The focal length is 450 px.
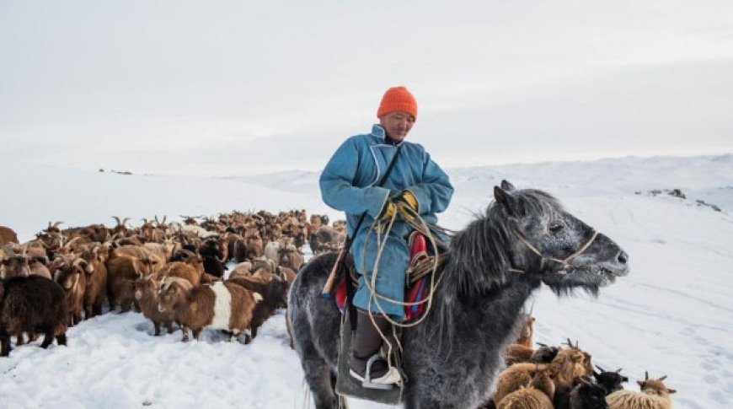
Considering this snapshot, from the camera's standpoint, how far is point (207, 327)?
801 cm

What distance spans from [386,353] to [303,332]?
115cm

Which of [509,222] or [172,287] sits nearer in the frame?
[509,222]

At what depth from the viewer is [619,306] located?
11586 mm

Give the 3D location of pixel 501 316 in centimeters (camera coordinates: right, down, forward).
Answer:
(83, 69, 276)

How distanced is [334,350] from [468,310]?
121cm

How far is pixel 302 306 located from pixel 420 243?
137 centimetres

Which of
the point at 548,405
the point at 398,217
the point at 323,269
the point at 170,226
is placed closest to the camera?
the point at 398,217

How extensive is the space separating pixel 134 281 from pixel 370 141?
7807 mm

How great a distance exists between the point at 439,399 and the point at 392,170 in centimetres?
152

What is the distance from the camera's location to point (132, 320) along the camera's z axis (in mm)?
8820

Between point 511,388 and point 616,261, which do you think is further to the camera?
point 511,388

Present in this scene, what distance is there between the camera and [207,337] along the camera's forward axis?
8.27 meters

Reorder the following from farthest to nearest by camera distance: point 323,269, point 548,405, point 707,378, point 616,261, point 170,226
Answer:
1. point 170,226
2. point 707,378
3. point 548,405
4. point 323,269
5. point 616,261

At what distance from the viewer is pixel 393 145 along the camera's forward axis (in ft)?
10.5

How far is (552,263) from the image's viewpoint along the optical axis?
8.40ft

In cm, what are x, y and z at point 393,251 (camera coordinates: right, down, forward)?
(18, 30, 290)

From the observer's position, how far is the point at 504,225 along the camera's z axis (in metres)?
2.60

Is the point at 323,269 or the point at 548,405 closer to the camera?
the point at 323,269

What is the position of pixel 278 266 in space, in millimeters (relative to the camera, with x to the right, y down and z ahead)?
(-2121, 1502, 10859)

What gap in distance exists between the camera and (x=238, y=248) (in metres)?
16.0

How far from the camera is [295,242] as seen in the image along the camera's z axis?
19891 millimetres

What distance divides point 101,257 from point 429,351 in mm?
9569
